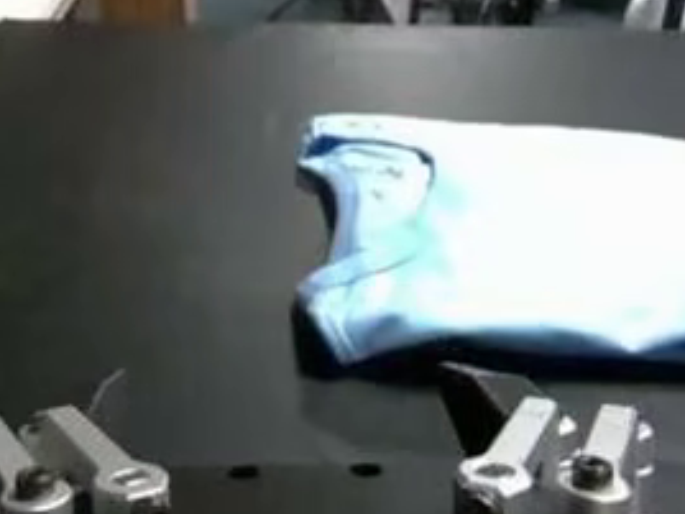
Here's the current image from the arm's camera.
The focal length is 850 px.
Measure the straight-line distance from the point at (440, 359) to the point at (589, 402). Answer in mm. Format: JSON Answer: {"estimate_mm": 58}
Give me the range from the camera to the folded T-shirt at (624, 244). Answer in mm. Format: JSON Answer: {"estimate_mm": 399}
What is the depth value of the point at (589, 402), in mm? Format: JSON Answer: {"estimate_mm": 334}
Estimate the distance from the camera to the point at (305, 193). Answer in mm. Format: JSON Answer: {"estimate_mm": 469}
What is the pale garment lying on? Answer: It is lying on a dark, flat table surface.
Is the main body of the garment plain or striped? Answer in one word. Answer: Plain
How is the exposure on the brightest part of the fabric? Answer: Overexposed and washed out
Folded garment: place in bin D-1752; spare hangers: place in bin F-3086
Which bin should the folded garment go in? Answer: The folded garment should go in bin D-1752.
